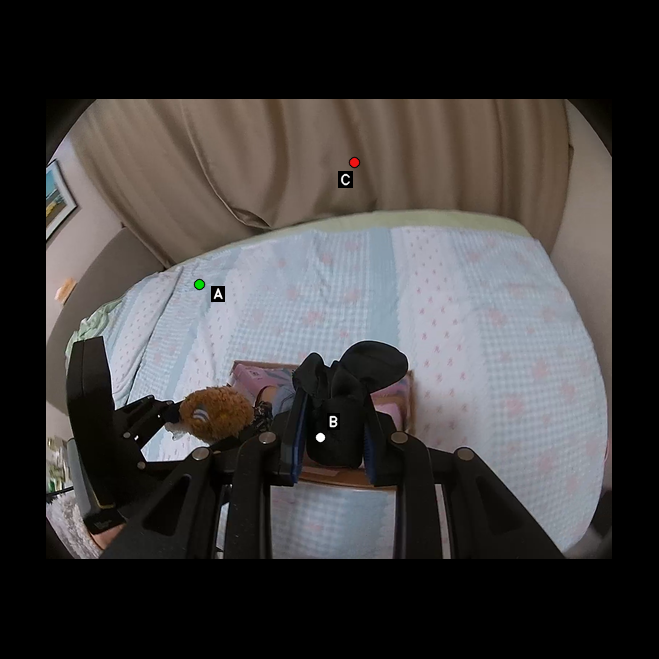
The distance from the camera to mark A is 77 cm.
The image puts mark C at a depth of 59 cm.
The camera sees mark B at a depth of 10 cm.
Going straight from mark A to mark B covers 88 cm.
